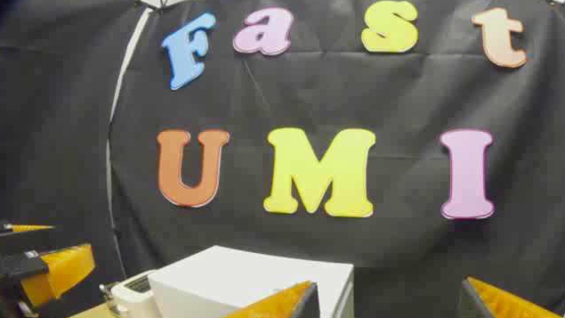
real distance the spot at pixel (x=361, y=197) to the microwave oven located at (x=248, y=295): 50.3cm
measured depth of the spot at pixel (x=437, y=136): 77.1cm
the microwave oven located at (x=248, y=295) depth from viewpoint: 49.7cm
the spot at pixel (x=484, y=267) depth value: 65.0cm
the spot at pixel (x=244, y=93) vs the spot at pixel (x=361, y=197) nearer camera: The spot at pixel (x=361, y=197)
